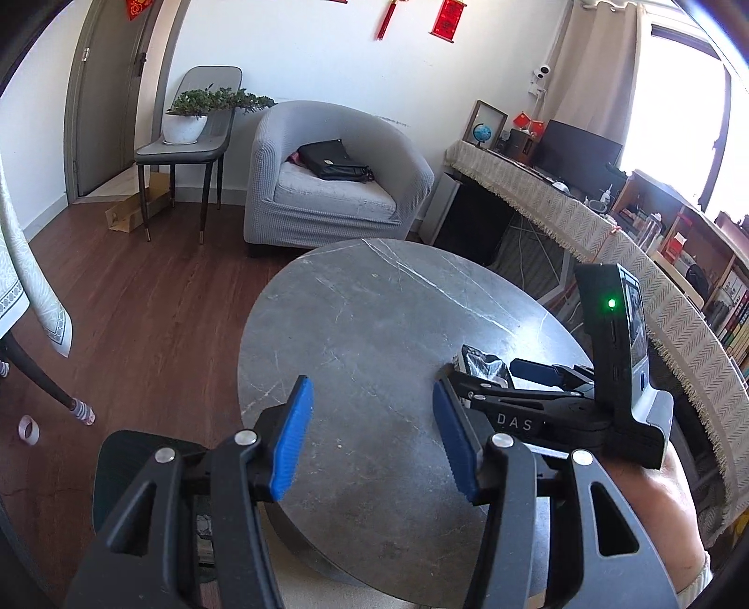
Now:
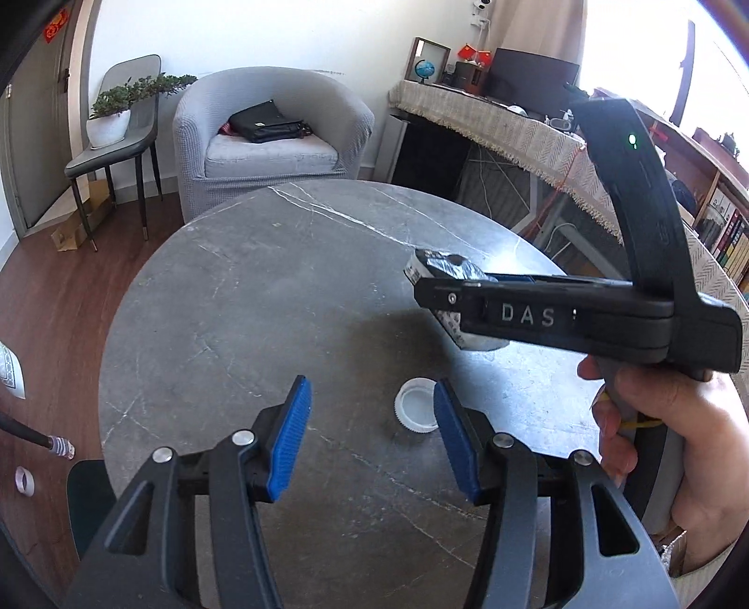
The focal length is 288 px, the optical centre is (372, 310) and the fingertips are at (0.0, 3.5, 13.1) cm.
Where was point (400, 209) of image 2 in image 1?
[461, 277]
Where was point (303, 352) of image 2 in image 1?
[402, 372]
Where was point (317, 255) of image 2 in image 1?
[406, 306]
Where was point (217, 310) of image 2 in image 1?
[339, 332]
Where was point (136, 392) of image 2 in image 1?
[277, 379]
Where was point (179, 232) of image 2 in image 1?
[295, 261]
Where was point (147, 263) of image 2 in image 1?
[271, 280]
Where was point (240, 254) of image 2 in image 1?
[350, 293]
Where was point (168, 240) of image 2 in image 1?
[286, 266]
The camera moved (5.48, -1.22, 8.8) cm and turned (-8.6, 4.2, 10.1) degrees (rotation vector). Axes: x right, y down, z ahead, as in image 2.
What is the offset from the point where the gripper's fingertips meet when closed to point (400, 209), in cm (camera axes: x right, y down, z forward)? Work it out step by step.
Match in image 1: (461, 277)
Lens distortion: too large to triangulate
Estimated depth ≈ 32.8 cm
Right of the camera ≈ 3.5 cm
Down from the camera ≈ -12.1 cm
Offset = (right, down, depth) − fingertips = (3.5, -12.1, 32.8) − (0.0, 3.5, 13.1) = (3.5, -15.6, 19.7) cm
If I closed now, would that point be between the fingertips? no
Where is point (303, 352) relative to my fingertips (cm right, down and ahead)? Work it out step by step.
Match in image 1: (402, 372)
Lens distortion: small
With the camera's turn undone = (402, 372) rotated by (8.6, -4.2, -10.1) degrees = (387, 324)
Shift in x = 387 − 303 = 84 px
Pixels from centre = 387 − 372 = 15 px
Depth = (focal length × move right − pixels from centre × move ahead) ÷ shift = (288 × 5.48 − 15 × 8.8) ÷ 84 = (1578.24 − 132) ÷ 84 = 1446.24 ÷ 84 = 17.2 cm
Right of the camera = (x − centre x) × depth ÷ focal length = (303 − 372) × 17.2 ÷ 288 = -4.1 cm
Down from the camera = (y − centre y) × depth ÷ focal length = (352 − 310) × 17.2 ÷ 288 = 2.5 cm
Offset = (right, down, depth) − fingertips = (-4.1, 2.5, 17.2) − (0.0, 3.5, 13.1) = (-4.1, -1.0, 4.1) cm
If I closed now, would that point be between the fingertips? no
